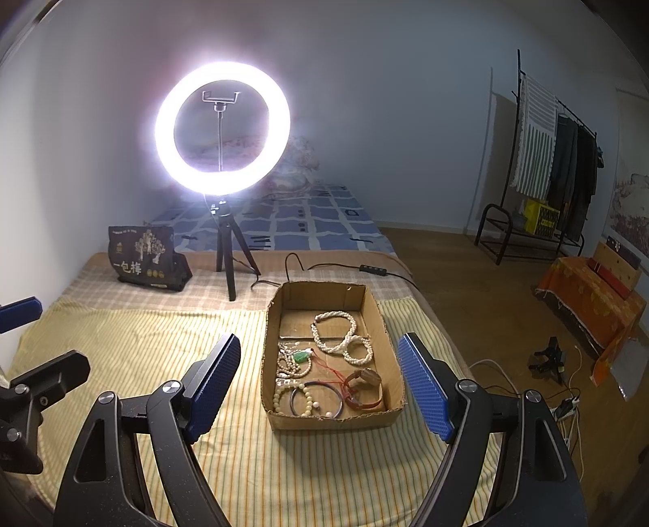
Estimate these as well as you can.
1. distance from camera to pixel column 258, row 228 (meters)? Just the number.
0.889
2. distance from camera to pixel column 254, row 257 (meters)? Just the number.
0.660
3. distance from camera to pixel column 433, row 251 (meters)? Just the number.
1.568
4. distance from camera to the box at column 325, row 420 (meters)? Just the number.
0.237
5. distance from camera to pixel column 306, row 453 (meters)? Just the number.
0.247
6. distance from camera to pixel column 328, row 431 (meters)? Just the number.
0.274
